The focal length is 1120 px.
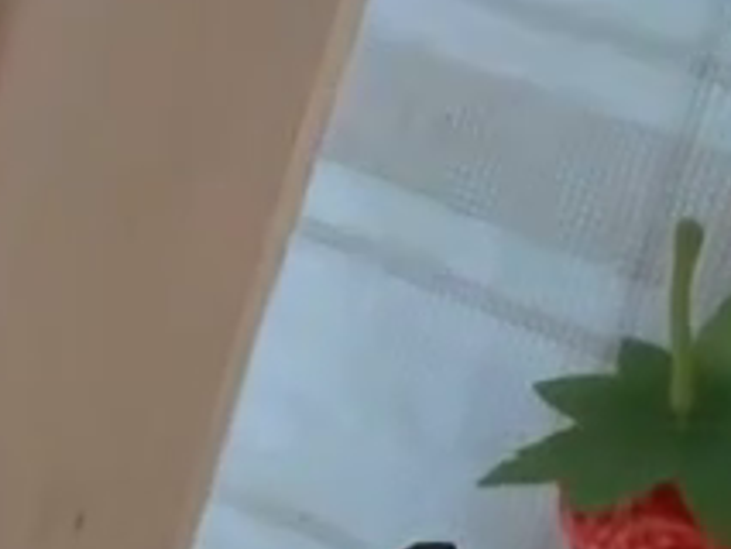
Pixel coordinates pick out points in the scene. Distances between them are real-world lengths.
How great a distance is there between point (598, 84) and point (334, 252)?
0.139 ft

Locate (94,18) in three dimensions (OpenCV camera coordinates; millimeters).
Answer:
(-36, -35, 173)

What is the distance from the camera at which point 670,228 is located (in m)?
0.14

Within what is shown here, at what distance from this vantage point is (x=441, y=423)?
14.9cm

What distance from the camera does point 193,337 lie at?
0.534 ft

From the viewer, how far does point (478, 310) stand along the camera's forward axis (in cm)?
15.0

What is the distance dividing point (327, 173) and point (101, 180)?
0.03m

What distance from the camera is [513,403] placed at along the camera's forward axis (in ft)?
0.48

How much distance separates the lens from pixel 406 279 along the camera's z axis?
0.506 ft

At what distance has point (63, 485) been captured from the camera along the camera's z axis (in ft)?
0.54

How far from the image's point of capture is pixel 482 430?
14.7 centimetres

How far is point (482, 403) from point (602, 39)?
0.05 m

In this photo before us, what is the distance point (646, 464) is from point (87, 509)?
8.3 cm

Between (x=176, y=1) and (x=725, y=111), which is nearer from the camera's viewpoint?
(x=725, y=111)

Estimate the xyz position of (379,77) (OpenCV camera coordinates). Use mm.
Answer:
(3, -27, 160)

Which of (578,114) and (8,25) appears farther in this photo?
(8,25)

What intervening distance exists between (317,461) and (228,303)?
2.5cm

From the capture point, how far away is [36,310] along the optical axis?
17.0 centimetres

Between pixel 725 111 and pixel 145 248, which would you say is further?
pixel 145 248

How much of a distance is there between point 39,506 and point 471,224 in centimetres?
7.2

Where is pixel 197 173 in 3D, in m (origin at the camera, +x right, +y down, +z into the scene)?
(-0.022, -0.013, 0.166)
